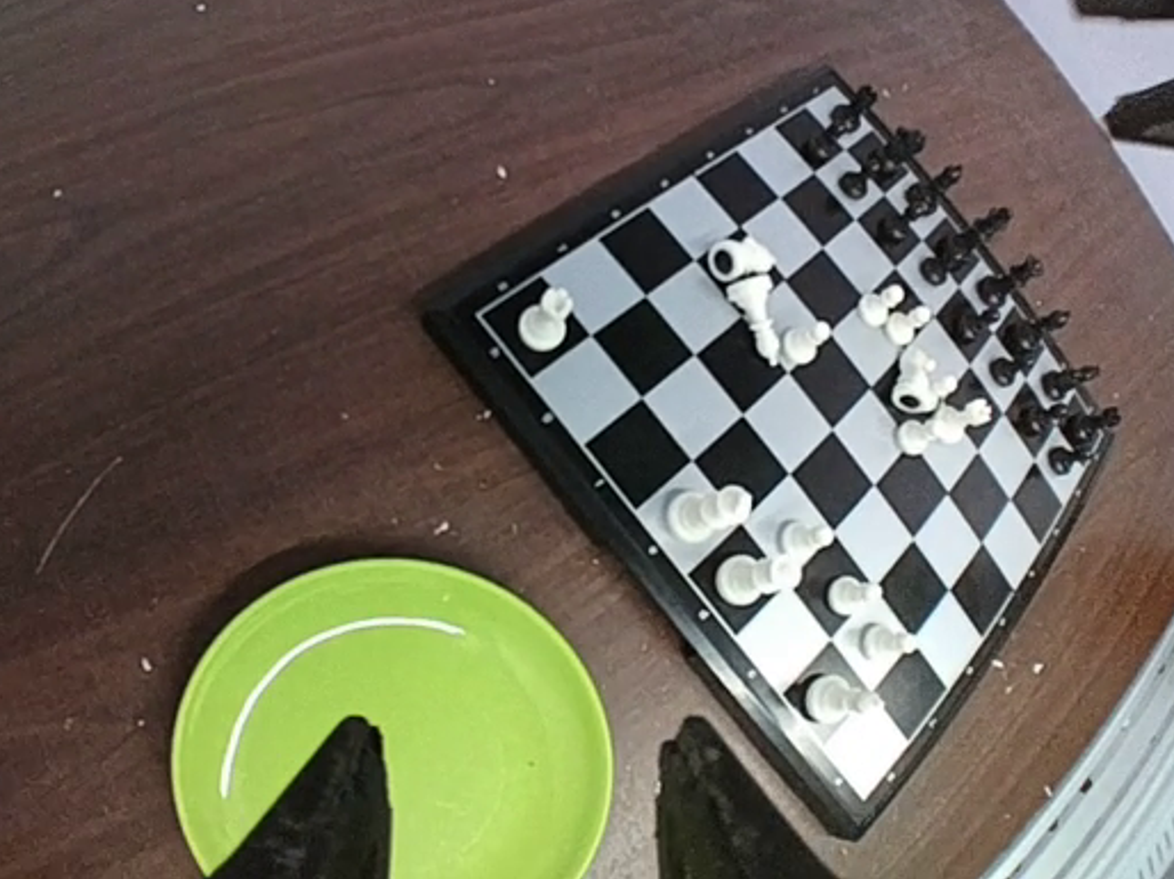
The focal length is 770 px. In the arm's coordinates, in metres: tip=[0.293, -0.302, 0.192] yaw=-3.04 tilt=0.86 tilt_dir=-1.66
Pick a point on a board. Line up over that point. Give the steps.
Board: pixel (656, 402)
Where the gripper would land: (414, 699)
Offset right in the image ≈ 0.089 m
Offset up in the image ≈ 0.114 m
Image right, in the arm's axes = (cos(yaw), sin(yaw)) = (cos(-3.04), sin(-3.04)) = (-0.995, -0.101)
Image up, in the arm's axes = (-sin(yaw), cos(yaw)) = (0.101, -0.995)
Move = offset right × image right + offset up × image up = 0.089 × (-0.995, -0.101) + 0.114 × (0.101, -0.995) = (-0.077, -0.122) m
Goal = tip + move = (0.293, -0.302) + (-0.077, -0.122) = (0.216, -0.424) m
Length of the move = √((-0.077)² + (-0.122)²) = 0.144 m
Lined up to begin with (within 0.02 m)? 0.144 ≥ 0.02, so no
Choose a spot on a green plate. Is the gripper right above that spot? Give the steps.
Green plate: pixel (483, 704)
Where the gripper would land: (414, 699)
Offset right in the image ≈ 0.025 m
Offset up in the image ≈ -0.001 m
Image right, in the arm's axes = (cos(yaw), sin(yaw)) = (cos(-3.04), sin(-3.04)) = (-0.995, -0.101)
Image up, in the arm's axes = (-sin(yaw), cos(yaw)) = (0.101, -0.995)
Move = offset right × image right + offset up × image up = 0.025 × (-0.995, -0.101) + (-0.001) × (0.101, -0.995) = (-0.025, -0.002) m
Goal = tip + move = (0.293, -0.302) + (-0.025, -0.002) = (0.268, -0.304) m
Length of the move = √((-0.025)² + (-0.002)²) = 0.025 m
Lined up (within 0.02 m)? 0.025 ≥ 0.02, so no
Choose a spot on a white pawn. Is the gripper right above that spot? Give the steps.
White pawn: pixel (544, 320)
Where the gripper would land: (414, 699)
Offset right in the image ≈ 0.040 m
Offset up in the image ≈ 0.139 m
Image right, in the arm's axes = (cos(yaw), sin(yaw)) = (cos(-3.04), sin(-3.04)) = (-0.995, -0.101)
Image up, in the arm's axes = (-sin(yaw), cos(yaw)) = (0.101, -0.995)
Move = offset right × image right + offset up × image up = 0.040 × (-0.995, -0.101) + 0.139 × (0.101, -0.995) = (-0.026, -0.142) m
Goal = tip + move = (0.293, -0.302) + (-0.026, -0.142) = (0.267, -0.444) m
Length of the move = √((-0.026)² + (-0.142)²) = 0.144 m
Lined up (within 0.02 m)? 0.144 ≥ 0.02, so no
